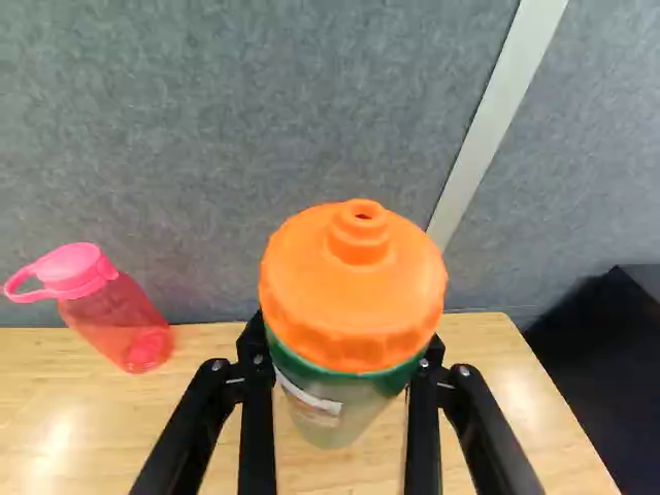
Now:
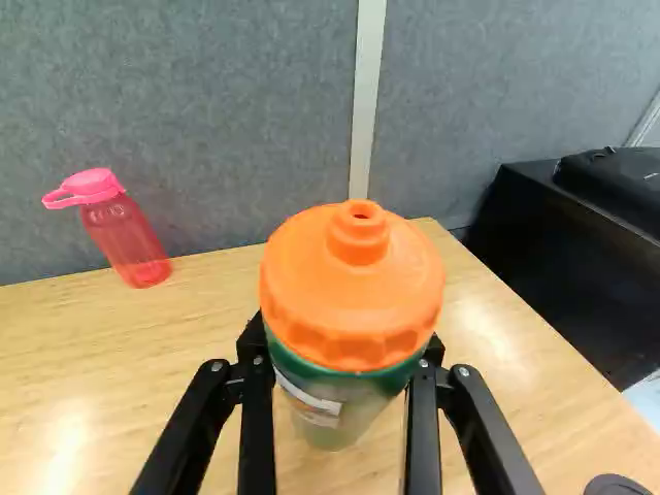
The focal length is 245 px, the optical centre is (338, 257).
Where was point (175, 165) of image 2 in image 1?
[194, 230]
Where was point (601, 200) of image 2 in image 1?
out of view
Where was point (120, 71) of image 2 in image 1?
[124, 115]
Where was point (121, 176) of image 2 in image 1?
[123, 239]
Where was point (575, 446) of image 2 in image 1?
out of view
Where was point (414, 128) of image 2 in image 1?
[518, 214]
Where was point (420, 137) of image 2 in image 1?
[522, 225]
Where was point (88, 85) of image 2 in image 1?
[79, 129]
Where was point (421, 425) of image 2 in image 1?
on the gripper
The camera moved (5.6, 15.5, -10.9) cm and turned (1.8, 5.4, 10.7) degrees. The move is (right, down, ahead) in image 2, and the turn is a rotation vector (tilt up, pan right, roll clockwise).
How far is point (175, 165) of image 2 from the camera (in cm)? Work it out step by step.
In image 1: (194, 230)
Lens distortion: small
Corrected for the turn = (194, 230) rotated by (-1.8, -5.4, -10.7) degrees = (159, 267)
Disparity in y = 267 - 165 = 102 px
Pixels from centre = 267 - 257 = 10 px
Depth = (focal length × move down - pixels from centre × move ahead) / disparity = (245 × 15.5 - 10 × (-10.9)) / 102 = (3797.5 - (-109)) / 102 = 3906.5 / 102 = 38.3 cm
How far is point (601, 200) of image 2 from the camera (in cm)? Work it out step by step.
In image 1: out of view, so can't triangulate
Depth ≈ 42.8 cm
